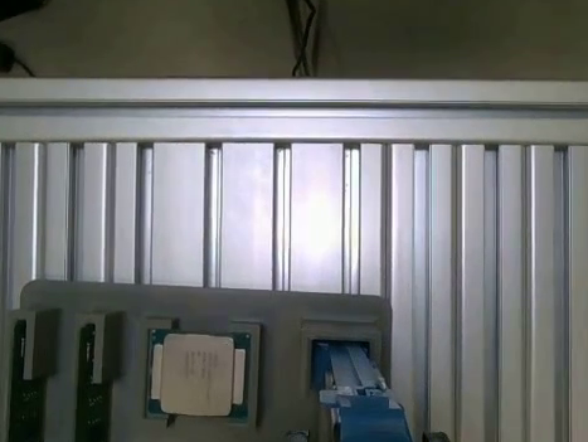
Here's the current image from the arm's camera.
Question: How far is the disk @ [359, 425] from where the picture was taken?
Answer: 4.5 inches.

Question: Estimate, in the real 3D scene, the distance from the disk @ [359, 425] to point [115, 305].
Answer: 7.8 inches.

Question: Is point [333, 10] or is point [23, 238] the farther one from the camera?
Answer: Point [333, 10].

Question: Roughly how far is point [524, 161] from point [333, 10] in the actual scene?
Answer: 39.1 inches.

Question: If I'm looking through this camera, how far away is point [93, 433]?
Answer: 10.1 inches.

Question: what is distance of point [115, 305] to the camera
Answer: 10.9 inches.

Question: Could you estimate how far point [127, 305] is from the camera?
Answer: 10.8 inches.

Question: Between point [93, 433] and point [127, 305], how far is it?
Answer: 2.7 inches.

